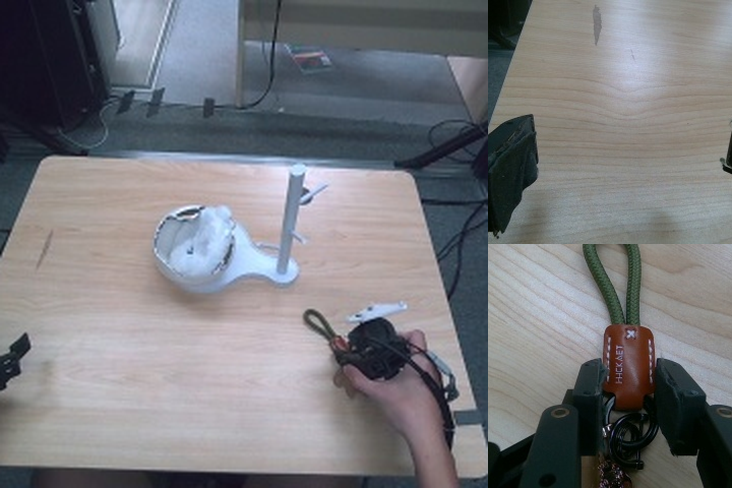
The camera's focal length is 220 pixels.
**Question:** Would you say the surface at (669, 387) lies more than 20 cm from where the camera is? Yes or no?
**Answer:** No

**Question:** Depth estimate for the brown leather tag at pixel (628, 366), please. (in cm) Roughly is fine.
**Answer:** 9

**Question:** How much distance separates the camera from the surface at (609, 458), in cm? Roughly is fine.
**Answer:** 9

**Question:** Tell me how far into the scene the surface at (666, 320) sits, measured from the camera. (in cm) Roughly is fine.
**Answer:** 12

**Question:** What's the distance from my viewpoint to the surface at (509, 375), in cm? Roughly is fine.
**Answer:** 11

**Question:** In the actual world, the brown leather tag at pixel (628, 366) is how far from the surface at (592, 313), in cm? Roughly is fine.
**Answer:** 4

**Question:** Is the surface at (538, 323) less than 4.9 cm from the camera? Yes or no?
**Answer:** No

